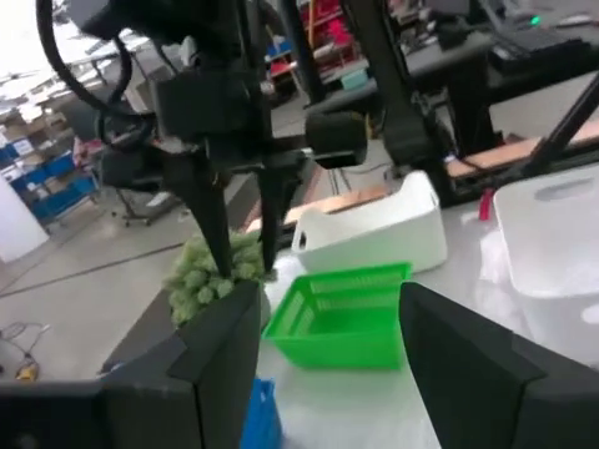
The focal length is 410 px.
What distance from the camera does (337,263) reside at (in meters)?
0.517

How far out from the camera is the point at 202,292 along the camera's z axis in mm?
483

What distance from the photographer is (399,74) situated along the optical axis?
1.762 ft

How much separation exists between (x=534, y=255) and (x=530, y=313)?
16.8 centimetres

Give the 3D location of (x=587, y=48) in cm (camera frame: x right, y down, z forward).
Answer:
(63.2, -38.8, 88.9)

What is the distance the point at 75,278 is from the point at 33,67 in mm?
2579

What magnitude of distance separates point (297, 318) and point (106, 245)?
4.287 meters

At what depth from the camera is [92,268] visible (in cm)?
376.9

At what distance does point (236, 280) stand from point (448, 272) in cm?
26.2

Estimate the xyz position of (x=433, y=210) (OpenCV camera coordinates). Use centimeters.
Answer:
(15.8, -1.7, 47.7)

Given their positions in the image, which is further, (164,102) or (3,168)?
(3,168)

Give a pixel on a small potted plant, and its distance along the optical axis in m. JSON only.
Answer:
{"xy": [204, 277], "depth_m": 0.492}

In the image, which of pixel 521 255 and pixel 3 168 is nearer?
pixel 521 255

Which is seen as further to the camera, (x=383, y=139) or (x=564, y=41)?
(x=564, y=41)

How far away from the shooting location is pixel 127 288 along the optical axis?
3.071 m

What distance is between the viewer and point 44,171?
487.5 cm

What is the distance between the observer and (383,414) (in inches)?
14.17

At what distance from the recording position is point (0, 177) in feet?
14.650
